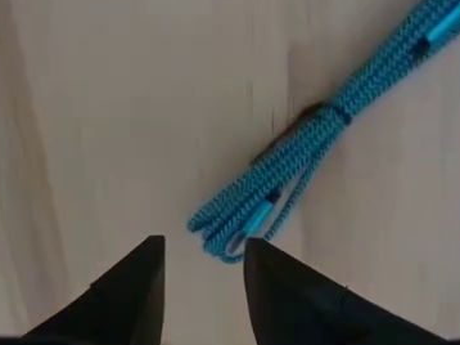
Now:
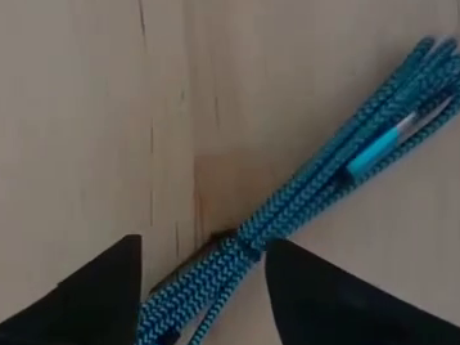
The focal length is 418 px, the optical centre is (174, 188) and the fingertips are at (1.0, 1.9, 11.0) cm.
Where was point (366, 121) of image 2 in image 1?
out of view
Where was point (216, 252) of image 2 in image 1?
[312, 120]
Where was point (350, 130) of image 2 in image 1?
[433, 2]
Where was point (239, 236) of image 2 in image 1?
[333, 104]
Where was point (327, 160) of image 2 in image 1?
[411, 30]
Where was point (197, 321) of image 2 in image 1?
[295, 181]
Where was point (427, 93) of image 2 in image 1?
out of view
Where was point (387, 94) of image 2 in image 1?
out of view
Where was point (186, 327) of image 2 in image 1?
[287, 186]
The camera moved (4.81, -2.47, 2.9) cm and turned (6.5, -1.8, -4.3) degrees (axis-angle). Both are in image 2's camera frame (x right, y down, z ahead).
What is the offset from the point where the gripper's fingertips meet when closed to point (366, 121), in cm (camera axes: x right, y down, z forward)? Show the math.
In image 1: out of view, so can't triangulate
Depth by eye ≈ 12.6 cm
Right of the camera = (x - centre x) × depth / focal length = (366 - 174) × 12.6 / 418 = 5.8 cm
Down from the camera = (y - centre y) × depth / focal length = (121 - 188) × 12.6 / 418 = -2.0 cm
From the fingertips = (right, down, depth) - fingertips = (5.8, -2.0, 12.6) - (1.0, 1.9, 11.0) = (4.8, -3.9, 1.6) cm
Between the fingers? no
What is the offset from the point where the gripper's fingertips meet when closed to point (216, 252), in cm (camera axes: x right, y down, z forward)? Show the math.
In image 1: (312, 120)
Lens distortion: small
With the camera's turn undone = (312, 120) rotated by (-6.5, 1.8, 4.3) degrees = (328, 178)
Disparity in x = 328 - 216 = 112 px
Pixels from centre = 328 - 174 = 154 px
Depth = (focal length × move right - pixels from centre × move ahead) / disparity = (418 × 4.81 - 154 × 2.9) / 112 = (2010.58 - 446.6) / 112 = 1563.98 / 112 = 14.0 cm
Right of the camera = (x - centre x) × depth / focal length = (216 - 174) × 14.0 / 418 = 1.4 cm
Down from the camera = (y - centre y) × depth / focal length = (252 - 188) × 14.0 / 418 = 2.1 cm
From the fingertips = (right, down, depth) - fingertips = (1.4, 2.1, 14.0) - (1.0, 1.9, 11.0) = (0.4, 0.2, 3.0) cm
Between the fingers? no
